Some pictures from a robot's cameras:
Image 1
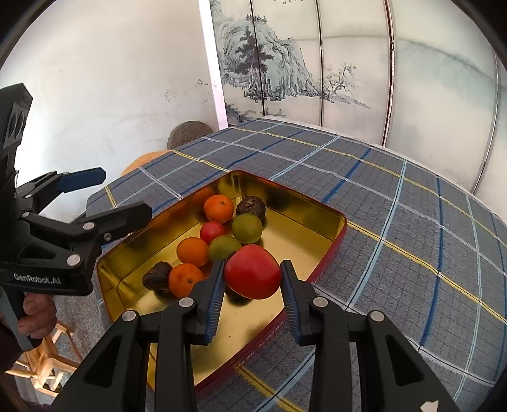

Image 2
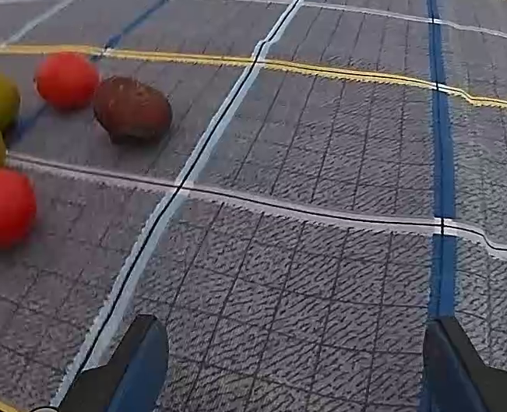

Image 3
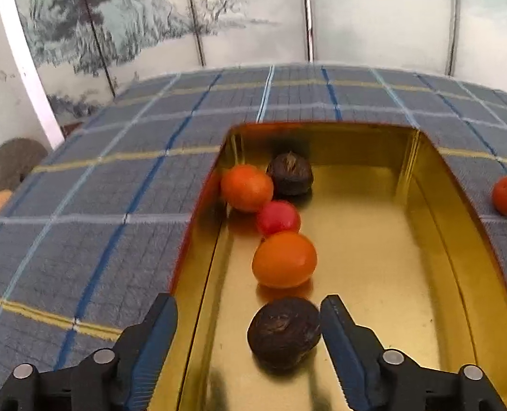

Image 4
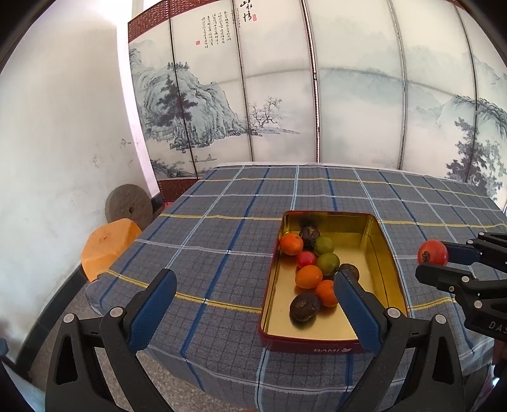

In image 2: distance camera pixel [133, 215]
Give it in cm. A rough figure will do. 18 centimeters
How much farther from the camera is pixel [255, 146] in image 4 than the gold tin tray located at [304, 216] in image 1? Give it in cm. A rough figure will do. 101 centimeters
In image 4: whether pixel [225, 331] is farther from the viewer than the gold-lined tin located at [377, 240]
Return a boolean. false
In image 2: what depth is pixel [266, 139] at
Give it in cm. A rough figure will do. 21 centimeters
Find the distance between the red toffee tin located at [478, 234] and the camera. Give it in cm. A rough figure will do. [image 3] 14 centimeters
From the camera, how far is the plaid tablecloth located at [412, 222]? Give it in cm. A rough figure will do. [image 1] 23 centimeters
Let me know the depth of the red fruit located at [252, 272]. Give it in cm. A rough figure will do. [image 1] 10 centimeters
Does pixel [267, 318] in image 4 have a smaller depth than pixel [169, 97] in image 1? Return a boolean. true
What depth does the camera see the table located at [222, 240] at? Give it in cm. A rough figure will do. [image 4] 38 centimeters
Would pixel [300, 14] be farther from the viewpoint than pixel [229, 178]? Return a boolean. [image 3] true
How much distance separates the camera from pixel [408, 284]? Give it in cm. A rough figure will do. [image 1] 16 centimeters
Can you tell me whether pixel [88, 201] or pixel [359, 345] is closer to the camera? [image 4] pixel [359, 345]
